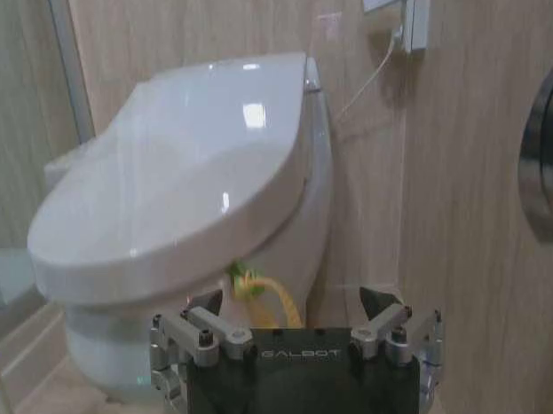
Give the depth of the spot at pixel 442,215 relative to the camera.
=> About 63.5 centimetres from the camera.
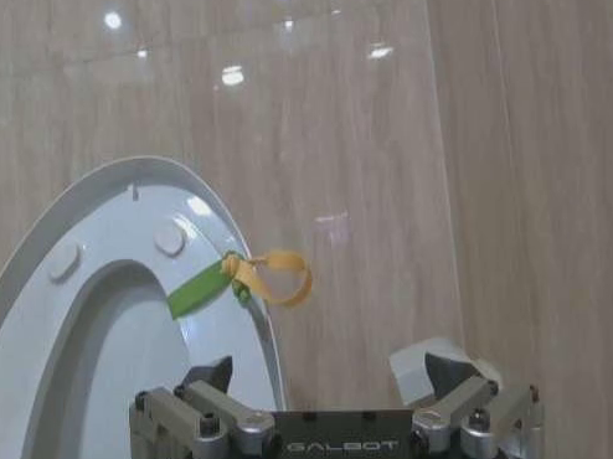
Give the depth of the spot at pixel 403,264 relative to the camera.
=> About 69.8 centimetres from the camera.
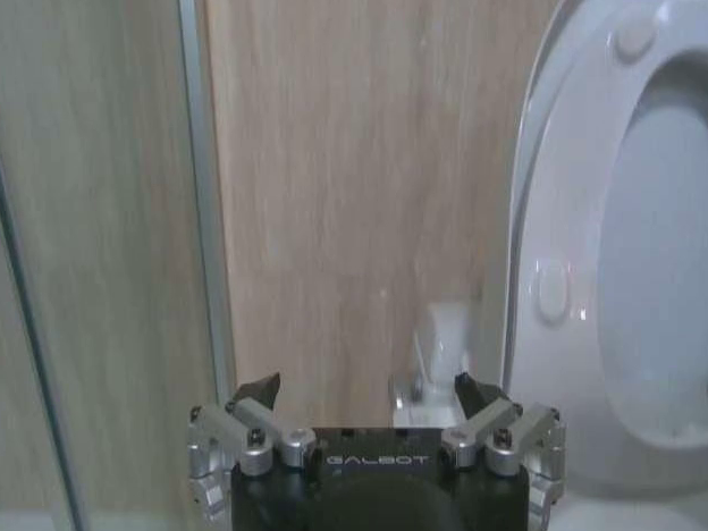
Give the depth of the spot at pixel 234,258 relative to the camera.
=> About 66.4 centimetres from the camera.
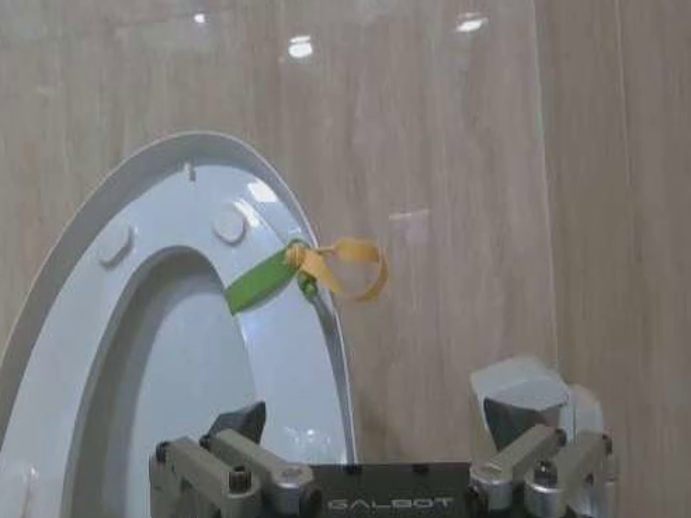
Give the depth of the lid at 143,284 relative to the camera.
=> About 49.8 centimetres from the camera.
